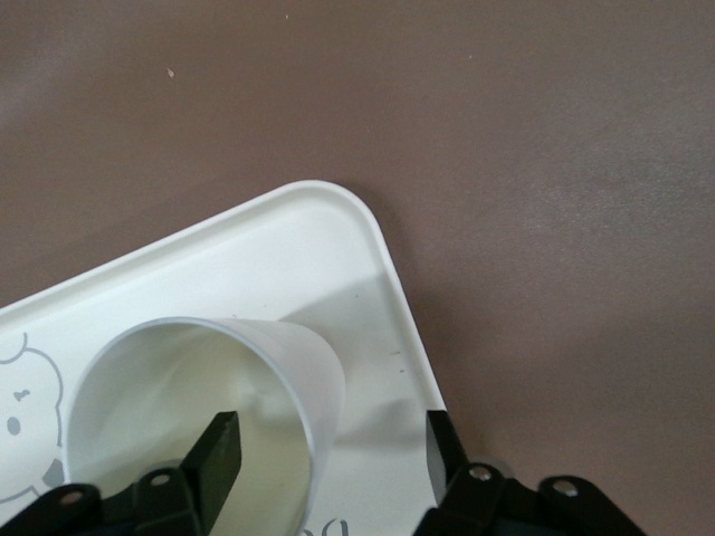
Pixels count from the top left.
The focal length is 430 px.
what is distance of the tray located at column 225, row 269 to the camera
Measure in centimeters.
20.6
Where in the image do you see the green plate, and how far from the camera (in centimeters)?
No green plate in this image
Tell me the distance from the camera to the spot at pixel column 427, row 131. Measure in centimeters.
19.1
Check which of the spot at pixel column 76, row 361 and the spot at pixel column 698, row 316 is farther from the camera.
spot at pixel column 76, row 361
